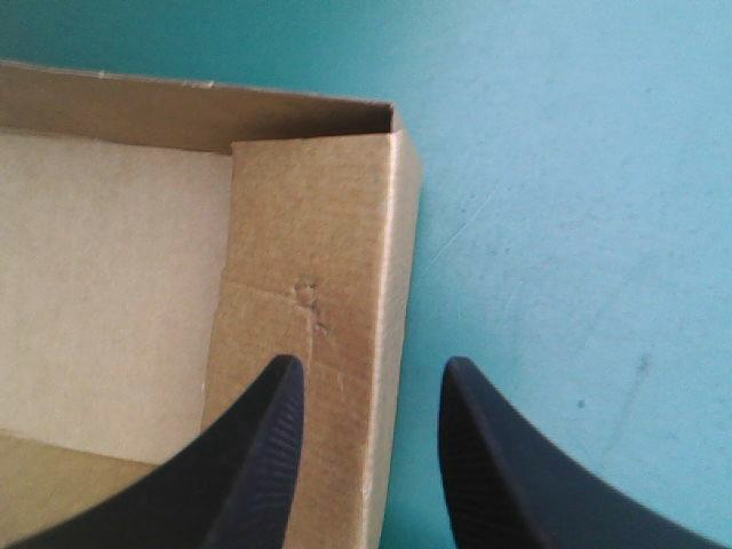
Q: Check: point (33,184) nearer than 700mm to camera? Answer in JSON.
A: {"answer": true}
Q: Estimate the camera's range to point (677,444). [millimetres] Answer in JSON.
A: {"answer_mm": 286}
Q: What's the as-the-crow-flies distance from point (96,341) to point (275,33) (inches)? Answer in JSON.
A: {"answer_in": 8.2}
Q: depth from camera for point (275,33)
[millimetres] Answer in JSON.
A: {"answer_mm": 342}
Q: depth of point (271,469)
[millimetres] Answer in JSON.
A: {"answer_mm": 90}
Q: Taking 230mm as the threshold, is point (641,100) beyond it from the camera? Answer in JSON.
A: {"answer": true}
